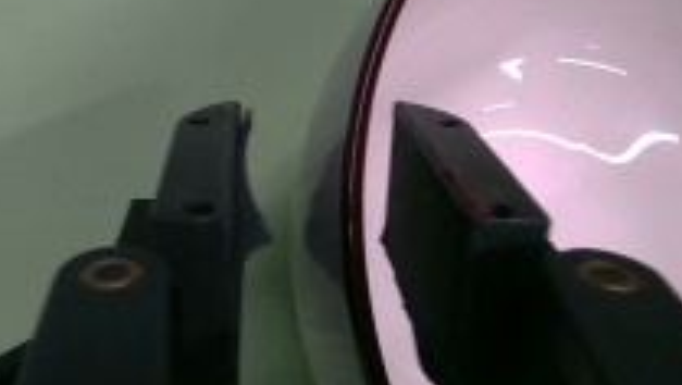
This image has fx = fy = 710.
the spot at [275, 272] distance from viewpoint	14.1 cm
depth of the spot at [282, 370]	13.9 cm
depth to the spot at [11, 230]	12.3 cm
